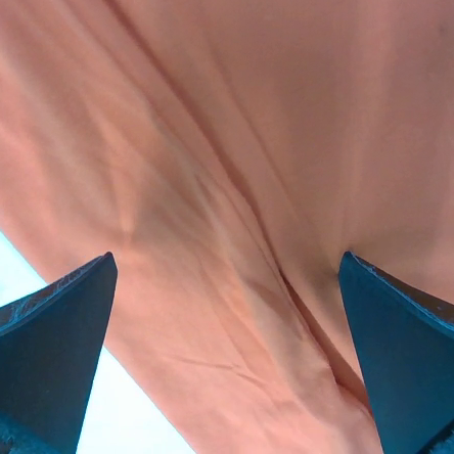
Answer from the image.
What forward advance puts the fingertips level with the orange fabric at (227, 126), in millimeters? approx. 32 millimeters
